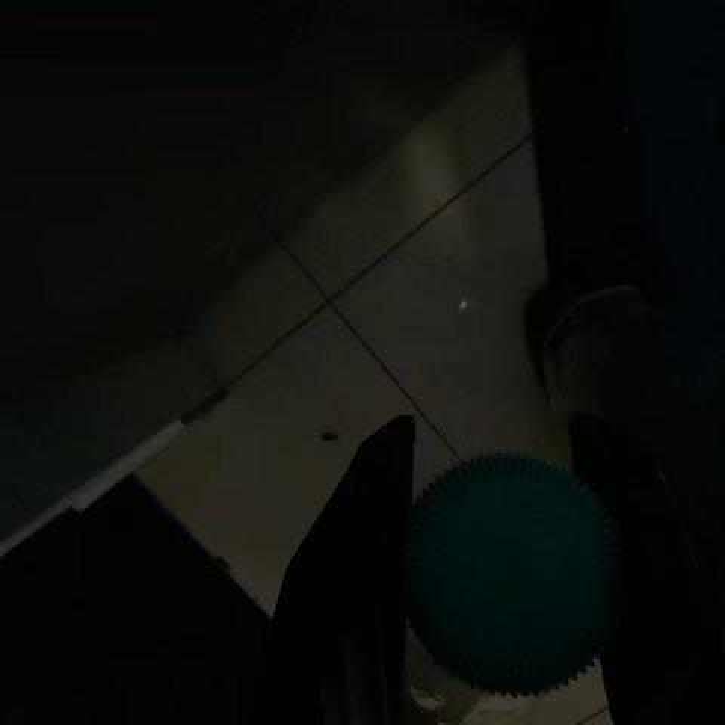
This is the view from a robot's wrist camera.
<question>I'd like to know the width of the teal spiky ball at (x=512, y=567). Give it in inches. Just the number.</question>
<answer>1.0</answer>
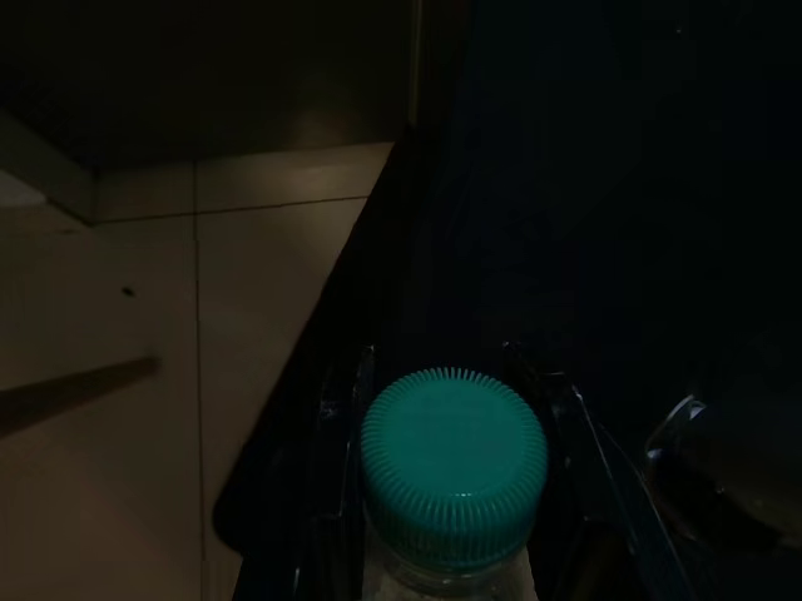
<question>I'd like to know the width of the round teal ribbed cap at (x=455, y=453). Give it in inches. Just the number.</question>
<answer>1.0</answer>
